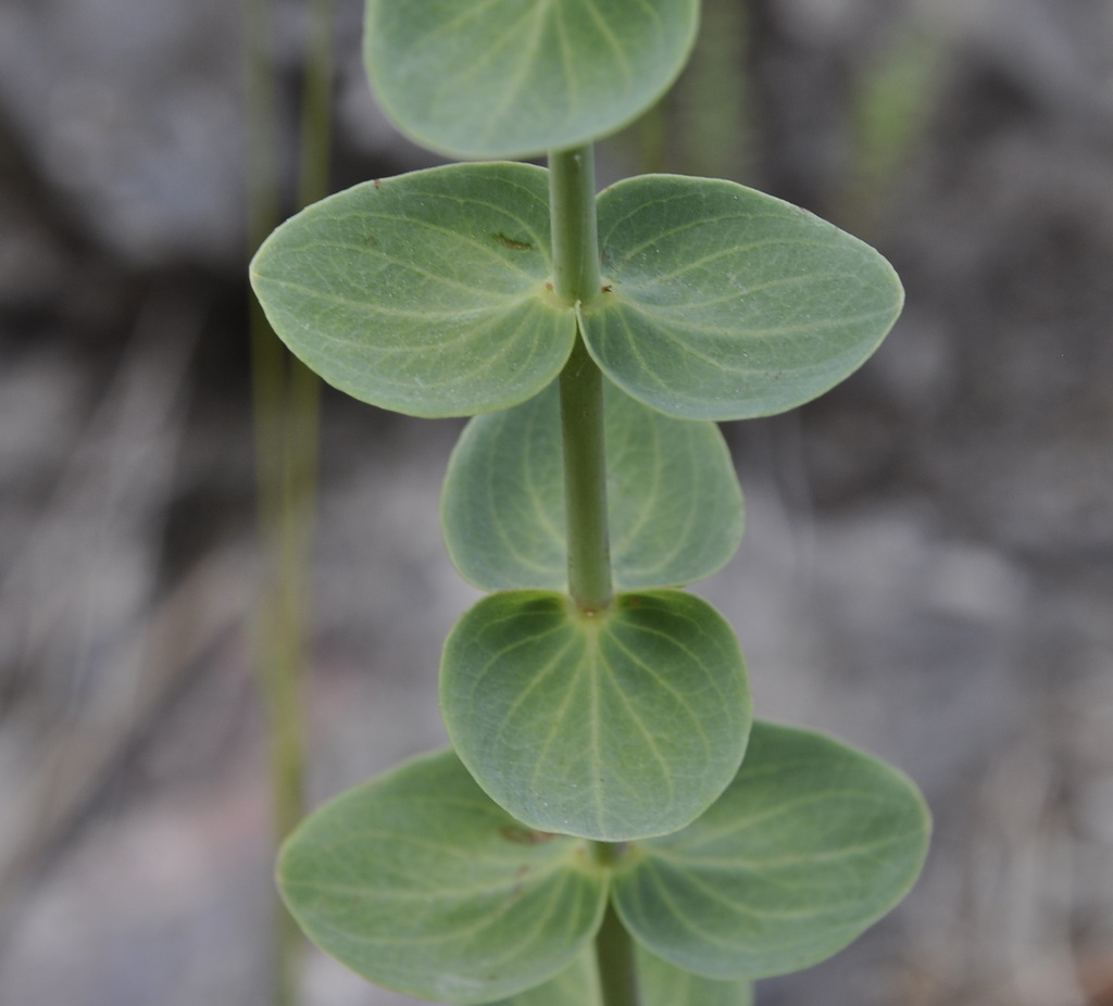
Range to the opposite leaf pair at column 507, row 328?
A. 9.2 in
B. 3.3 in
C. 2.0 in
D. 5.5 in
D

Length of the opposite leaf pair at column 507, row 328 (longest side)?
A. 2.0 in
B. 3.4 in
A

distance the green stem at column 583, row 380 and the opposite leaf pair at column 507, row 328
0.3 in

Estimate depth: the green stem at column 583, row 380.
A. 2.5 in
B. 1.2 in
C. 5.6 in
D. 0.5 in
C

